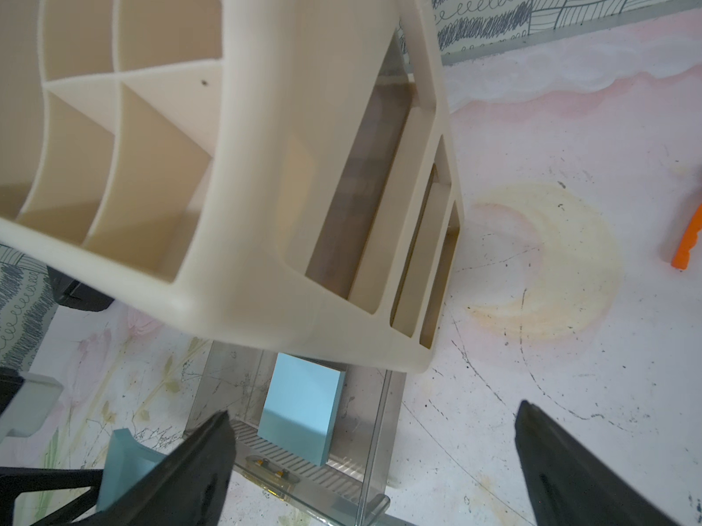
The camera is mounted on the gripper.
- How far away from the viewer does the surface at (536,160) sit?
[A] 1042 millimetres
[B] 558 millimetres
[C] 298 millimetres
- [C] 298 millimetres
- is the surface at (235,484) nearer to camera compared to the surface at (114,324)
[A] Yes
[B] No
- [A] Yes
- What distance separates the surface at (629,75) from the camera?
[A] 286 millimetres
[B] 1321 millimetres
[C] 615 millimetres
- [A] 286 millimetres
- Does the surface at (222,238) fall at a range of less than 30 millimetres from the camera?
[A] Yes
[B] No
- [B] No
